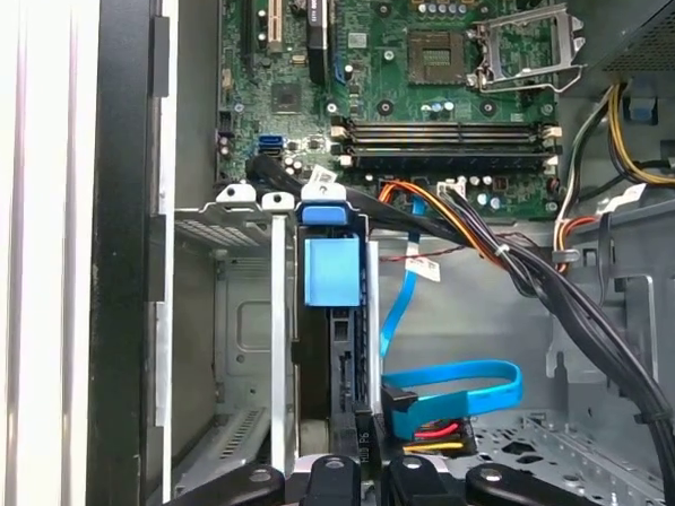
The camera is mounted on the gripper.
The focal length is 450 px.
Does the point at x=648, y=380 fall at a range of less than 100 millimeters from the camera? no
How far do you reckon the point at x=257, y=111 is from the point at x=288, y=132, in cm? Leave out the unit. 2.8
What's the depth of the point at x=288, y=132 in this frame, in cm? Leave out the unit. 32.3
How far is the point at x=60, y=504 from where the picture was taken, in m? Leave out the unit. 0.315
